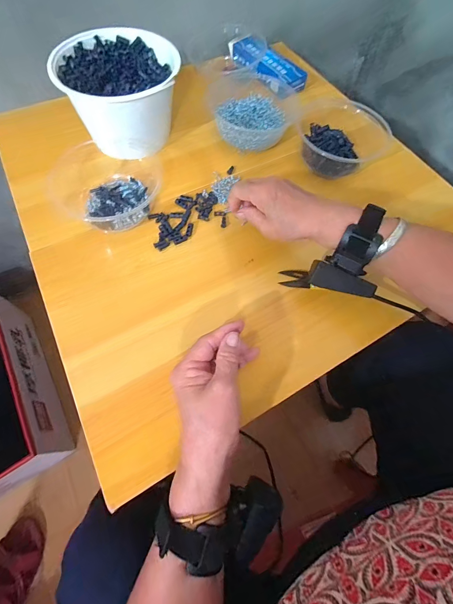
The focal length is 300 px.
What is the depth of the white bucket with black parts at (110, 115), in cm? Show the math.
Edge pixels: (46, 69), (180, 69)
Real size ≈ 20.0 cm
Size in the image = 180 - 46 = 134 px
Distance from the camera = focal length * real size / size in the image = 300 * 20.0 / 134 = 44.8 cm
